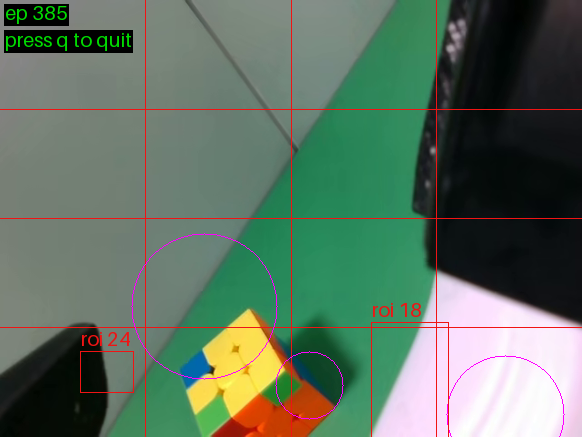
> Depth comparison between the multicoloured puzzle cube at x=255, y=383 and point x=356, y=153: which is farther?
point x=356, y=153
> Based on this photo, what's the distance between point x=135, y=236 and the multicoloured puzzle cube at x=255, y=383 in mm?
172
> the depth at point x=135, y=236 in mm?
414
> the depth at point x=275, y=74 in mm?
468
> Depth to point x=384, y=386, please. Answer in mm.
325
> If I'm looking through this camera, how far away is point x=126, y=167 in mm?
392
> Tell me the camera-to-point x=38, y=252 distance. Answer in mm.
369
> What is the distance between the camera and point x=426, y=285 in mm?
353
